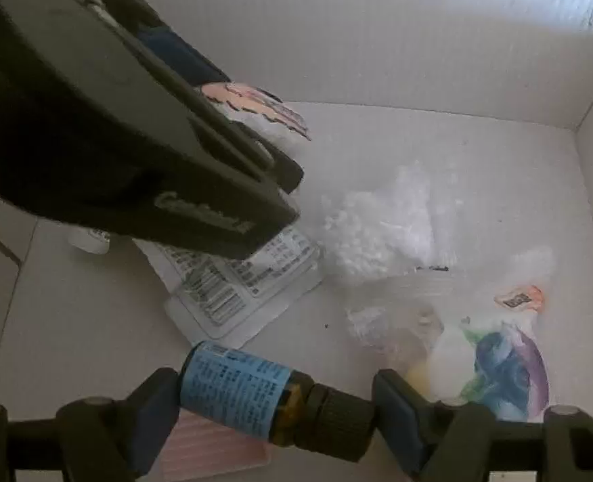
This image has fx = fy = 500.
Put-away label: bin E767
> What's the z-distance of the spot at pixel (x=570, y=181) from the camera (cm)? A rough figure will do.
roughly 22cm
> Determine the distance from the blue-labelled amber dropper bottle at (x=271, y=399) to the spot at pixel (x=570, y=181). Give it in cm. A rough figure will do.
roughly 18cm
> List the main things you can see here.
Gripper fingers, blue-labelled bottle, clear plastic packaging, printed white packs, pink item
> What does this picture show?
A robot gripper holds a small blue-labelled bottle with a dark cap above a pale box-like space containing several packets and other small items.
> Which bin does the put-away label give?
The label gives bin E767.
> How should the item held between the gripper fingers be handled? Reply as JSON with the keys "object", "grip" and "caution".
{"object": "small bottle with a blue label", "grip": "firm but gentle, from both ends", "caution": "avoid dropping it or squeezing too hard, as it may be glass"}
